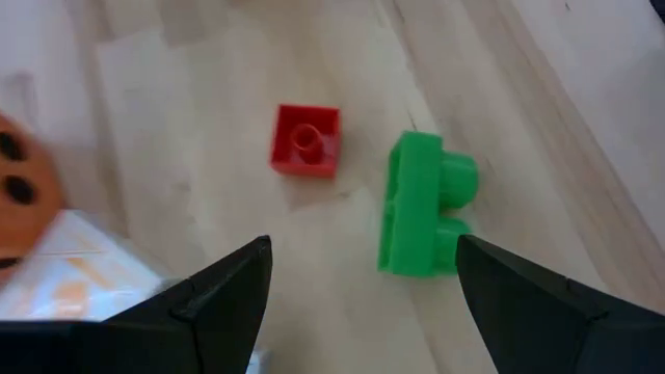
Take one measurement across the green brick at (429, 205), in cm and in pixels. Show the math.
True size ≈ 6.1 cm
Opposite edges: (421, 277), (438, 135)
Size in the image = √((438 − 421)² + (277 − 135)²) = 143 px
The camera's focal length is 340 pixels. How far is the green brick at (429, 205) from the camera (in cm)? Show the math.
Distance from the camera = focal length × true size / size in the image = 340 × 6.1 / 143 = 14.5 cm
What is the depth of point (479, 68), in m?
0.19
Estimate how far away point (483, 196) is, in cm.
17.1
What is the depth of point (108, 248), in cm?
16.2
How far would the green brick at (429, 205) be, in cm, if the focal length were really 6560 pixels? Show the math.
Distance from the camera = focal length × true size / size in the image = 6560 × 6.1 / 143 = 279.8 cm
